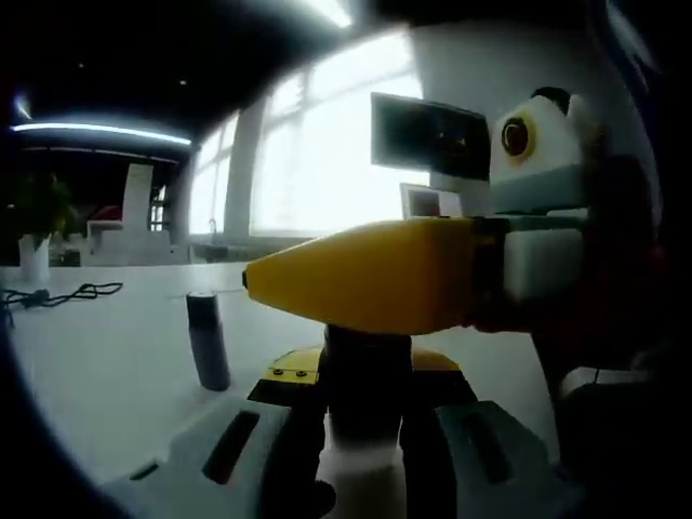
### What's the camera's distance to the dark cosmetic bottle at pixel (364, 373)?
It's about 8.1 cm away.

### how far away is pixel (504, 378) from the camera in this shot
I'd say 15.3 cm.

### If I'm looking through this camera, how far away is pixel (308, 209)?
I'd say 173.6 cm.

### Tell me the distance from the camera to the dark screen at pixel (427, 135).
Depth: 89.8 cm.

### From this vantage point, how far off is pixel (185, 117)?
236.7 cm from the camera.

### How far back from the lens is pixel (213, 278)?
It's about 62.3 cm away.

